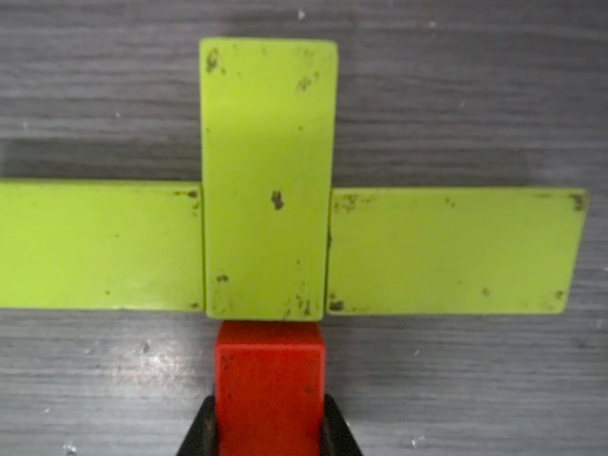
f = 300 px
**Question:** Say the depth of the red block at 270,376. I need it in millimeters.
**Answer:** 74 mm

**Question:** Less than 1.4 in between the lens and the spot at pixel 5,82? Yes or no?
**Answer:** No

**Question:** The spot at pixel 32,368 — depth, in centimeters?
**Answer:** 8.3 cm

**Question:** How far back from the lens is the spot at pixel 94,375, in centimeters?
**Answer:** 8.6 cm

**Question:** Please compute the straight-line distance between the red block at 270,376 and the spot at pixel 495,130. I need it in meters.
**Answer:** 0.083 m

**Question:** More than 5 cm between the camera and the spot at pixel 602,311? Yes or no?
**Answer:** Yes

